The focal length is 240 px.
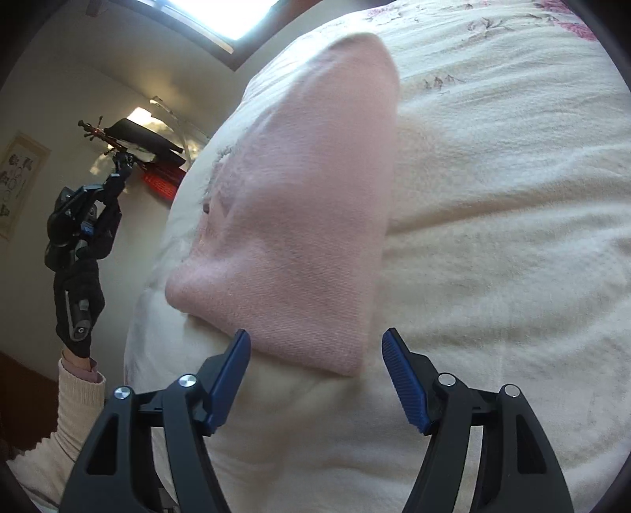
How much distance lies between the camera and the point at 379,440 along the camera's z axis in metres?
0.12

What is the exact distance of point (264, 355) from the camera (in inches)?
7.10

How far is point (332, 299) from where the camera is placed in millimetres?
154

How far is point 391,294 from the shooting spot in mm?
148

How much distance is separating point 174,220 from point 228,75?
1891 mm

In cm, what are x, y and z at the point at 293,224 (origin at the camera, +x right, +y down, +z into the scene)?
(-1.5, -3.0, 16.5)

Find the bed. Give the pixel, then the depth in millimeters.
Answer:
[493,245], 113 millimeters

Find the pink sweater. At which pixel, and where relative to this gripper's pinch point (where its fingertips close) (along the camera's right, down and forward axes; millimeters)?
(308, 221), offset (-6, -69, 35)

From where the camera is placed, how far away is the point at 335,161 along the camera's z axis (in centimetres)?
17.2

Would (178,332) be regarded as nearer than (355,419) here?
No

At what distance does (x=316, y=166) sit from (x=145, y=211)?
229.0cm

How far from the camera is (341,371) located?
145 millimetres

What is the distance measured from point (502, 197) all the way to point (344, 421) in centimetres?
17.5

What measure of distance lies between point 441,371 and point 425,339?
2.1 cm

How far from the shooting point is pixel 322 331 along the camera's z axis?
14.9 centimetres

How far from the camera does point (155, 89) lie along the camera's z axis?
1.51 metres

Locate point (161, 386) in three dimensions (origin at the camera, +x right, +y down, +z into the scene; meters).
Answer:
(-0.214, 0.164, 0.257)

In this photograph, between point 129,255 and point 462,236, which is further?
point 129,255

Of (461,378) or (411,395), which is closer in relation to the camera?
(411,395)
